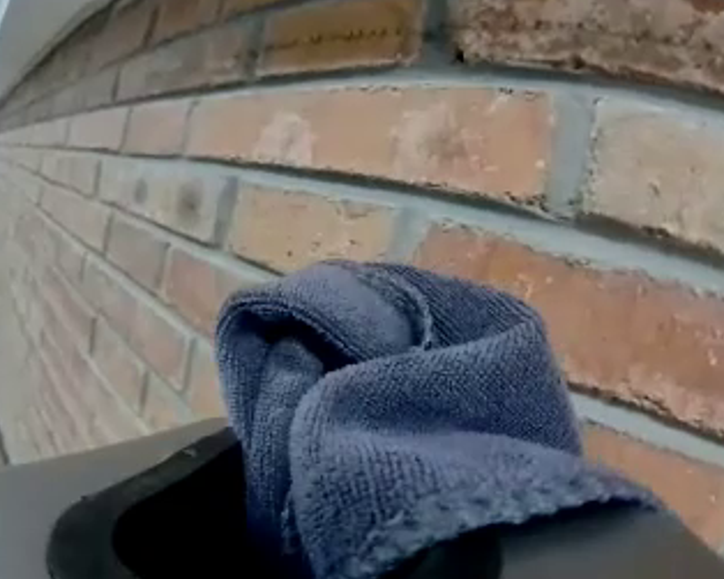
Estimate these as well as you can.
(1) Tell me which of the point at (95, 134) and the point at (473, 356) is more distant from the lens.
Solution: point at (95, 134)
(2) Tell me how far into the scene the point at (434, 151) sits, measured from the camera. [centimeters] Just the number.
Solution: 14.8
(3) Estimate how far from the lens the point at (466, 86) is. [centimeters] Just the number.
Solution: 13.8
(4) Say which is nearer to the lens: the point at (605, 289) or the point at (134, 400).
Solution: point at (605, 289)
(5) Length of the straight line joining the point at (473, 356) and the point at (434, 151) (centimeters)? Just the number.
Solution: 9.9
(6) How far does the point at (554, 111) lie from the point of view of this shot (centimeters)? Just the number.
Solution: 12.4
